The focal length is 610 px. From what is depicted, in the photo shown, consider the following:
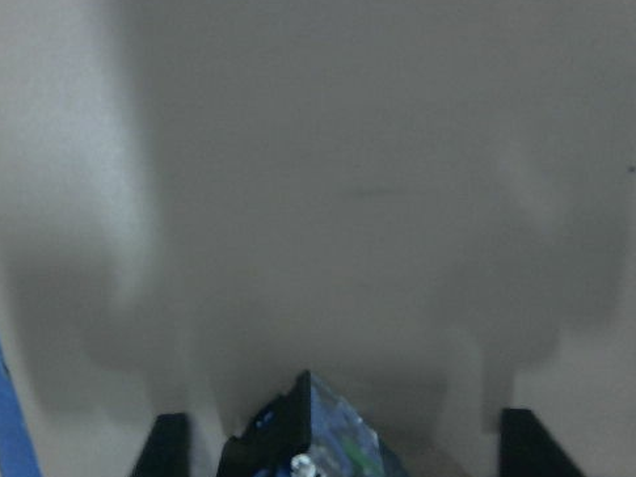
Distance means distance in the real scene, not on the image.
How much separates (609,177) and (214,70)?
0.09 metres

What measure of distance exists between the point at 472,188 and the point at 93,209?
85mm

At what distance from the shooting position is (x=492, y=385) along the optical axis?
15.7cm

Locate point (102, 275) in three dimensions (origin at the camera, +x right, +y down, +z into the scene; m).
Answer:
(-0.049, 0.009, 0.138)

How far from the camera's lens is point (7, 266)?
13.5cm

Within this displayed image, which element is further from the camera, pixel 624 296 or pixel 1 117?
pixel 624 296

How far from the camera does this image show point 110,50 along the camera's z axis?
0.403 feet

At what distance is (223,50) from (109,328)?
0.07 meters

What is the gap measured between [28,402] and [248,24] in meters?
0.10

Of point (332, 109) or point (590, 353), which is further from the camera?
point (590, 353)

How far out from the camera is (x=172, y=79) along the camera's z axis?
0.13 metres

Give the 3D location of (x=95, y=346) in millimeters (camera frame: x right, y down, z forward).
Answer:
(-53, 26, 143)

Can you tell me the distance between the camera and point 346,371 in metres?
0.15

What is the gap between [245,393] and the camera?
0.15 m

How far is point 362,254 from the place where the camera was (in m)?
0.14

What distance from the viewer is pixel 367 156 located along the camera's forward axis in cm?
13.5

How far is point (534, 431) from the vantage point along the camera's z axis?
0.14 meters

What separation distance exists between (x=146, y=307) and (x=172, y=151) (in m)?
0.04

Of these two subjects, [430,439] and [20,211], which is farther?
[430,439]

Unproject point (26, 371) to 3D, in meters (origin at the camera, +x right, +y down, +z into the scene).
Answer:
(-0.069, 0.032, 0.143)

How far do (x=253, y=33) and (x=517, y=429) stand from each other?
0.10 meters
